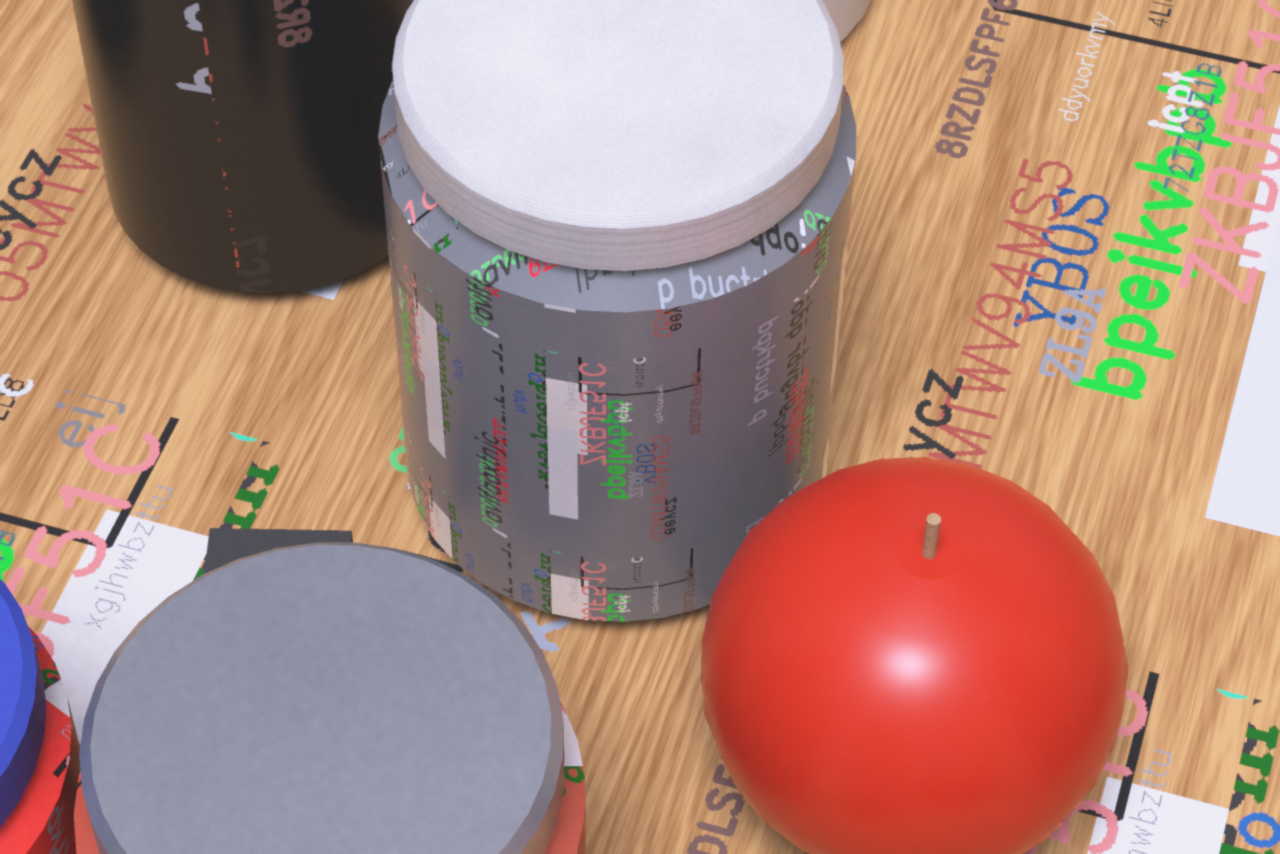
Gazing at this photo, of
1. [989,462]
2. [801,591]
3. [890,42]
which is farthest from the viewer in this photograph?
[890,42]

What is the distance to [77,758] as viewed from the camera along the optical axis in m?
0.510

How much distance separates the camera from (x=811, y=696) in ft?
1.735

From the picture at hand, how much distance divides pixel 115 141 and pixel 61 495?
0.251 ft

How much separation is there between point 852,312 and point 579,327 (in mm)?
142

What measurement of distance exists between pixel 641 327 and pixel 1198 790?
5.93 inches

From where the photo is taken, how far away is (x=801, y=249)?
0.539 meters

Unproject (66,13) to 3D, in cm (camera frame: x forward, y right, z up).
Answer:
(72.0, -13.7, 9.9)

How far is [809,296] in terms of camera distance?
0.554 m

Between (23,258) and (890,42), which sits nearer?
(23,258)

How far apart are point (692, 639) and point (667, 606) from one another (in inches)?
0.43

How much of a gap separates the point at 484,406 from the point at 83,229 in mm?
155

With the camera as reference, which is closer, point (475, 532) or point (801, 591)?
point (801, 591)

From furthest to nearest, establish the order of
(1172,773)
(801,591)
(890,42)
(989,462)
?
(890,42), (989,462), (1172,773), (801,591)

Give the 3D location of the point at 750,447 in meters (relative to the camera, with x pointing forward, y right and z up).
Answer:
(0.574, 0.021, -0.004)

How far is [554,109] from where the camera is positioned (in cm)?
53.3

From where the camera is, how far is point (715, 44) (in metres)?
0.543

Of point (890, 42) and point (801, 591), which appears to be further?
point (890, 42)

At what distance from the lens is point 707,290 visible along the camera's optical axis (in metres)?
0.532

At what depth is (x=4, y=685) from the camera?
0.485 meters

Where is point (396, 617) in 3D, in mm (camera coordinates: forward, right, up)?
(493, -40, -31)

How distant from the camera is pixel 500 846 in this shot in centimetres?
46.6

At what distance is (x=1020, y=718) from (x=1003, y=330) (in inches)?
6.04
